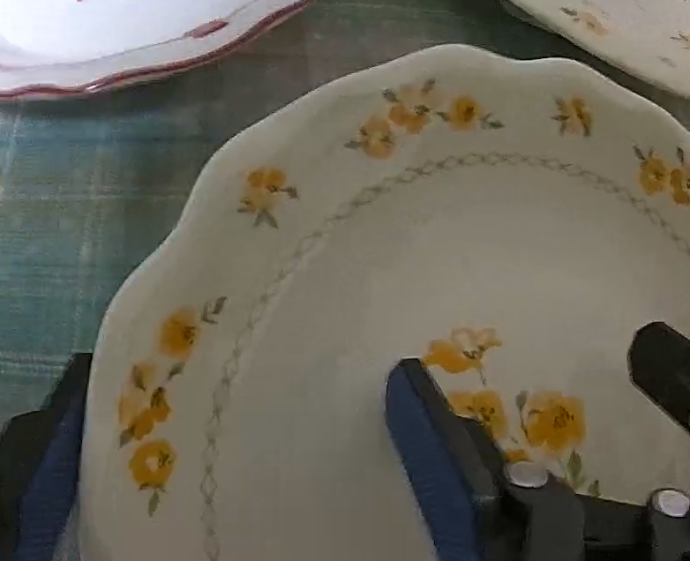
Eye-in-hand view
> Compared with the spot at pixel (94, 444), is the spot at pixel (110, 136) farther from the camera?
Yes.
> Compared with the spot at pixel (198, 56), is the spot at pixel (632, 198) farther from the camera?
Yes.
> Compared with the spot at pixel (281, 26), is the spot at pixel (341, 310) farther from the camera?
No.
